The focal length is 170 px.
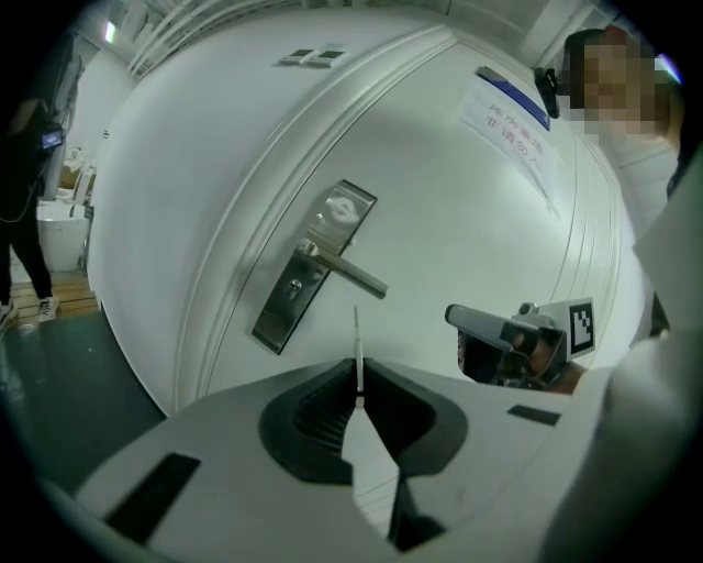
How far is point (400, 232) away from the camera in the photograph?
0.872ft

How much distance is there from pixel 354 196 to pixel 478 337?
0.868 feet

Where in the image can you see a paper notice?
[506, 121]

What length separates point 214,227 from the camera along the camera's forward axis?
0.254m

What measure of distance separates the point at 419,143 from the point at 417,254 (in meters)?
0.223

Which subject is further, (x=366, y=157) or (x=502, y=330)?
(x=366, y=157)

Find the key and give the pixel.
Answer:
(357, 348)

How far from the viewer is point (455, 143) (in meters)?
0.248

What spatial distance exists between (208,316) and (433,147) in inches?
22.58

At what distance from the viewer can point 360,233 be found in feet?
0.880

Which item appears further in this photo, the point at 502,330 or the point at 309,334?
the point at 309,334

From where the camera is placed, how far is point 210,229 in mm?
260

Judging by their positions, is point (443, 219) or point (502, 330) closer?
point (502, 330)

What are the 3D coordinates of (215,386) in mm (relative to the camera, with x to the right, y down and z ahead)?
(-339, 260, 296)

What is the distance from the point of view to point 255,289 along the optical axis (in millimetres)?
278

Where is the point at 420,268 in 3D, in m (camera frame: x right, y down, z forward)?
(0.111, -0.020, 0.267)

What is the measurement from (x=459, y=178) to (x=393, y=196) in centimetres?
14.0

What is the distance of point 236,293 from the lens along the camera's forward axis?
0.281m

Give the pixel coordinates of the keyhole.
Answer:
(292, 287)

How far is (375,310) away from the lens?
0.894ft
